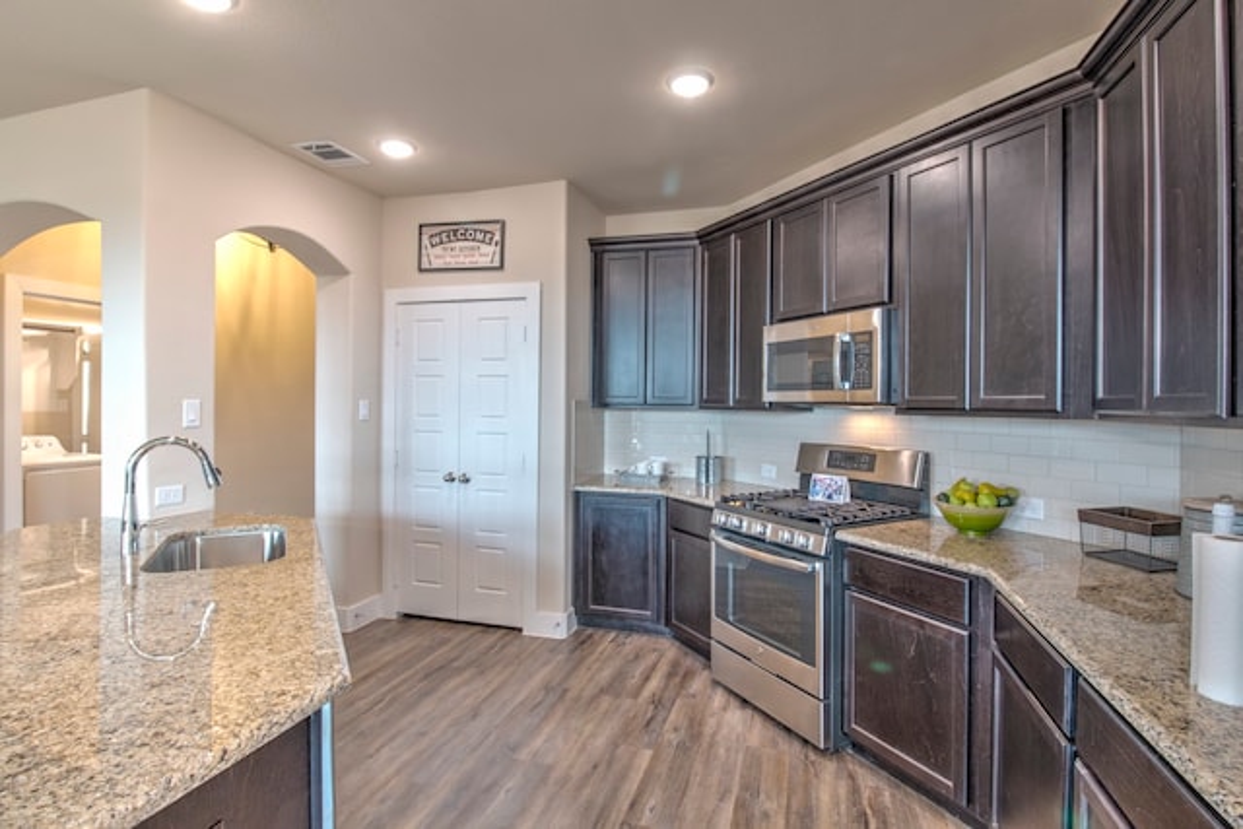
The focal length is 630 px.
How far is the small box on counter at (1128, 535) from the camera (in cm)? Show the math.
Edge pixels: (1079, 531), (1179, 543)
Physical span ≈ 33.1 cm
Span in pixels = √((1179 - 1079)² + (543 - 531)²) = 101 px
Depth = focal length × physical span / span in pixels = 630 × 33.1 / 101 = 206.5 cm
